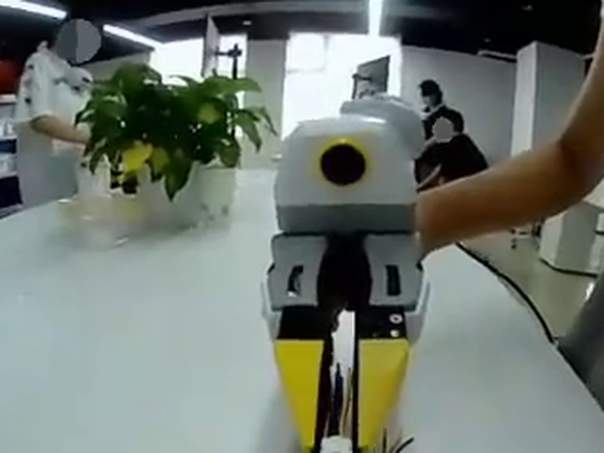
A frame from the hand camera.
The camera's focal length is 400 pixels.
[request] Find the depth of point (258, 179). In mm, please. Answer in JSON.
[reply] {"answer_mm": 1576}
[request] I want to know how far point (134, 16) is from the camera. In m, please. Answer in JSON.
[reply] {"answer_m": 4.99}
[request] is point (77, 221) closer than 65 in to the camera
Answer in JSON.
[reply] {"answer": true}
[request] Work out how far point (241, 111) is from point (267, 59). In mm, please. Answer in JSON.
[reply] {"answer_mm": 5442}
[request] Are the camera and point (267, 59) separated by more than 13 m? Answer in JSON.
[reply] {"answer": false}
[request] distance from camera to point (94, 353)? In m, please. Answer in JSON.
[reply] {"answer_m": 0.31}
